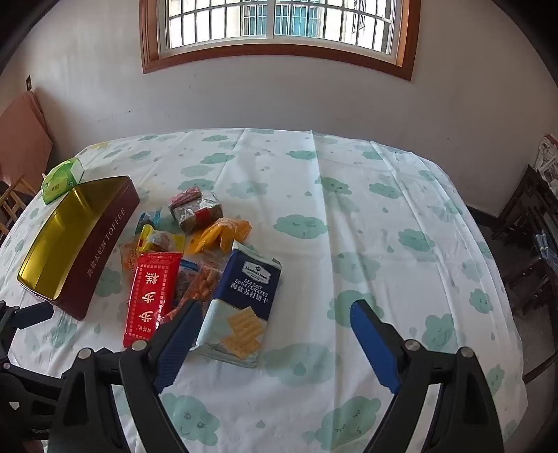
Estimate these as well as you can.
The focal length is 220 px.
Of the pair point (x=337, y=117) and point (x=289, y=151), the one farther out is point (x=337, y=117).
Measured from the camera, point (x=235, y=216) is 295 mm away.
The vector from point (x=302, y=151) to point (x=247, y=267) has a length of 323 mm.
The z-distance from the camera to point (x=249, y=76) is 880 mm.
